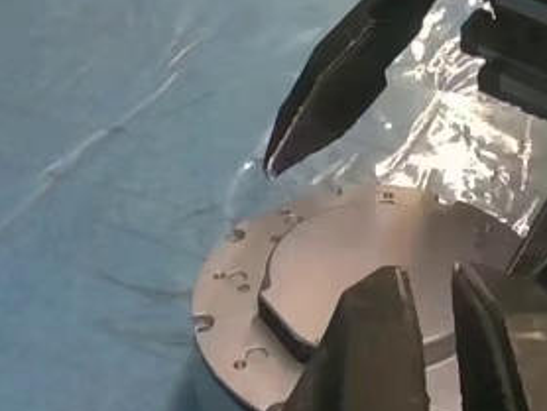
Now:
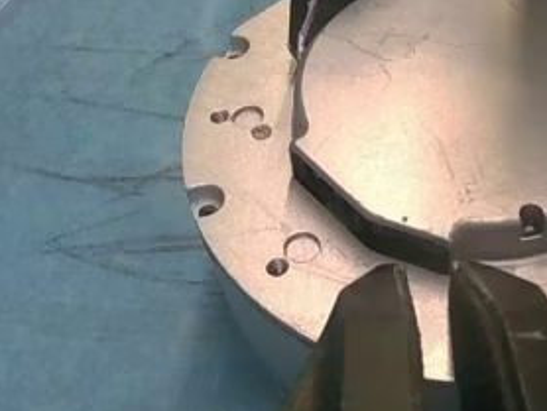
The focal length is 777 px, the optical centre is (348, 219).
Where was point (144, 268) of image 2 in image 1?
[165, 353]
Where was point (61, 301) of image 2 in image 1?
[105, 364]
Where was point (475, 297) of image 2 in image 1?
on the gripper
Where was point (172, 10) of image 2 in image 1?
[206, 181]
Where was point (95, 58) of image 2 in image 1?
[147, 202]
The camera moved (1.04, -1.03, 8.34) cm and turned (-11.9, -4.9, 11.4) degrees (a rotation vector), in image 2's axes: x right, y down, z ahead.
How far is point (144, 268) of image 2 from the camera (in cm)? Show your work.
Same point in image 1: (165, 353)
Lens distortion: small
Without the rotation = (165, 353) rotated by (11.9, 4.9, -11.4) degrees = (250, 216)
Parallax in x = 250 − 144 = 106 px
Pixels from centre = 250 − 348 = -98 px
Depth = (focal length × move right − pixels from centre × move ahead) ÷ parallax = (777 × 1.04 − (-98) × 8.34) ÷ 106 = (808.08 − (-817.32)) ÷ 106 = 1625.4 ÷ 106 = 15.3 cm
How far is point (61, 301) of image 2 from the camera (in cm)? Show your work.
Same point in image 1: (105, 364)
Lens distortion: small
Without the rotation = (105, 364) rotated by (11.9, 4.9, -11.4) degrees = (197, 237)
Parallax in x = 197 − 61 = 136 px
Pixels from centre = 197 − 348 = -151 px
Depth = (focal length × move right − pixels from centre × move ahead) ÷ parallax = (777 × 1.04 − (-151) × 8.34) ÷ 136 = (808.08 − (-1259.34)) ÷ 136 = 2067.42 ÷ 136 = 15.2 cm
